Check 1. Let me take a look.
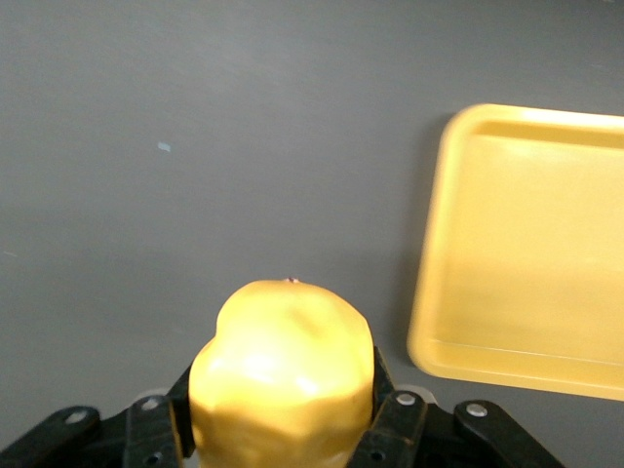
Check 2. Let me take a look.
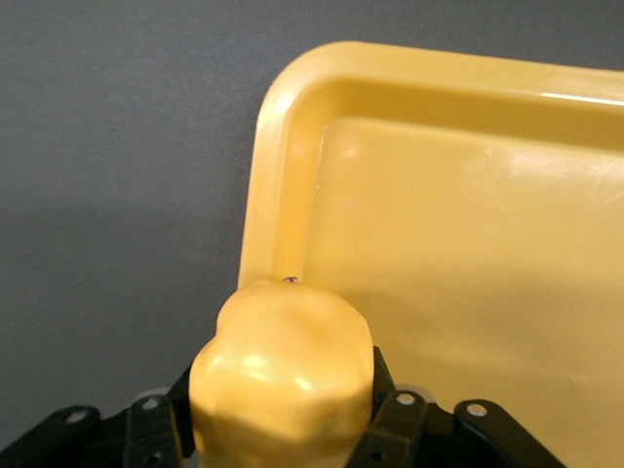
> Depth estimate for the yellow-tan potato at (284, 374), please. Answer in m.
~0.117 m
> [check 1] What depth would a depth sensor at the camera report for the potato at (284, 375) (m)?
~0.117 m
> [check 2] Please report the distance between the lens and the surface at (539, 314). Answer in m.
~0.183 m
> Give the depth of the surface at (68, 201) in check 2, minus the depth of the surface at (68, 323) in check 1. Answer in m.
-0.224 m
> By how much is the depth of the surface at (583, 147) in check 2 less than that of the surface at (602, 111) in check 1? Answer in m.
0.171 m
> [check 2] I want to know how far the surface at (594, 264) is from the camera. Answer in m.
~0.177 m
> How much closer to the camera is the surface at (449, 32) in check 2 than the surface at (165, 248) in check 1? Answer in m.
0.226 m
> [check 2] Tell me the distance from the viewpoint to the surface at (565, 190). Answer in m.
~0.175 m
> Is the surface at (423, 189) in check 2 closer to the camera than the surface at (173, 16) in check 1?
yes
